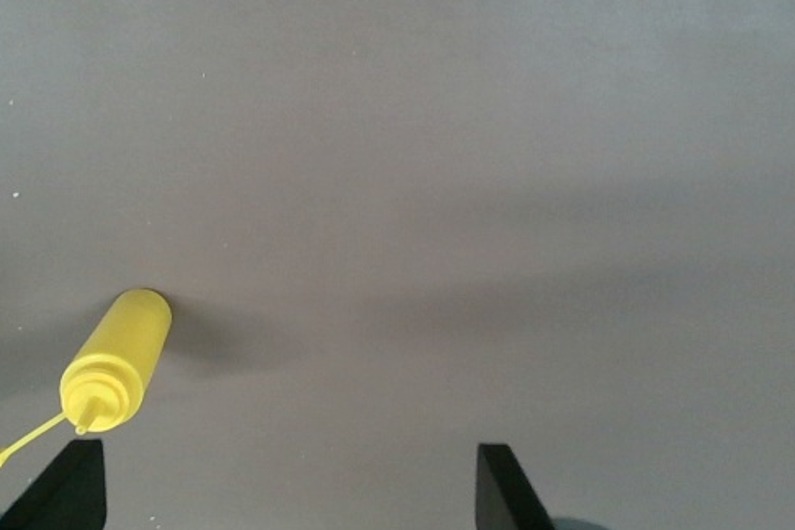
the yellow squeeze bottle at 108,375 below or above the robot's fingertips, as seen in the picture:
above
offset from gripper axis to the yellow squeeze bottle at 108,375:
left 120 millimeters and down 49 millimeters
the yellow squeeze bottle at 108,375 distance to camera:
362 millimeters
